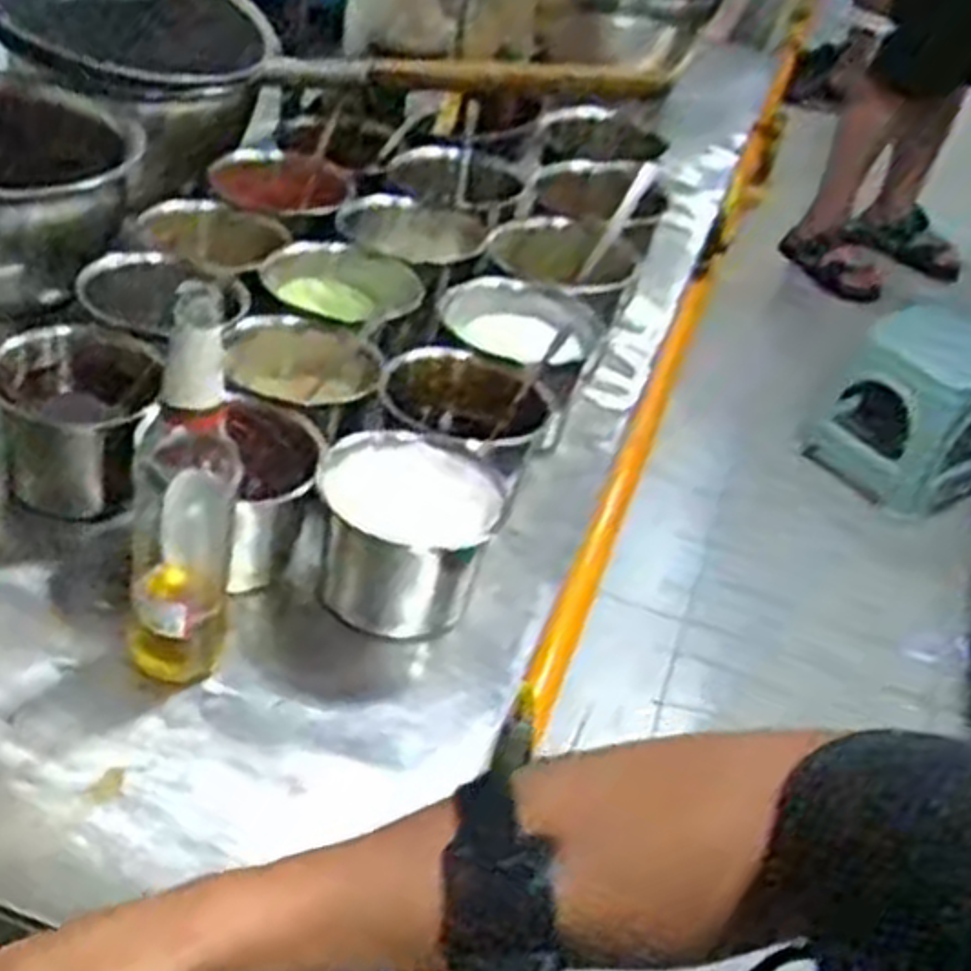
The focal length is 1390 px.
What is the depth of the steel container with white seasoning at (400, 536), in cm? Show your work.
Edges: (408, 432), (408, 642)
True size ≈ 14.5 cm
Size in the image = 642 - 432 = 210 px
Distance = focal length · true size / size in the image = 1390 · 14.5 / 210 = 96.0 cm
